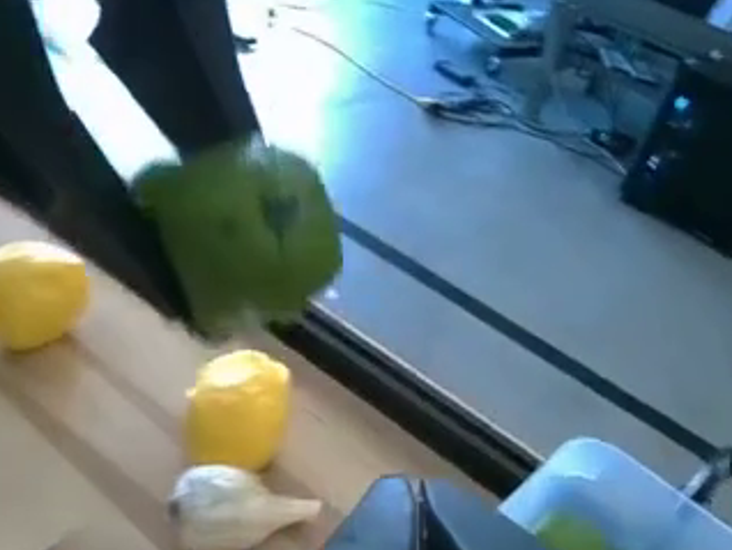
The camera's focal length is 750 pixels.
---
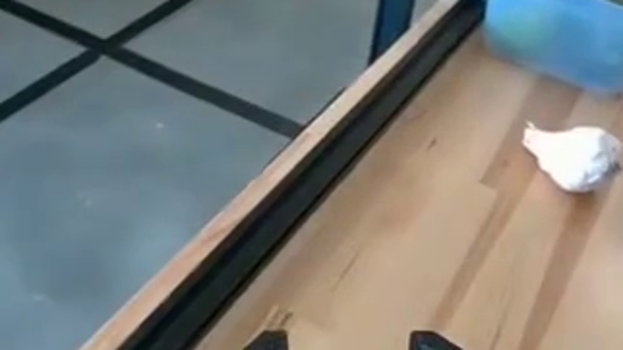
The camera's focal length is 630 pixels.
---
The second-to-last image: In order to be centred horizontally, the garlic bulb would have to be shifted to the right.
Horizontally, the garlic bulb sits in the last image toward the right.
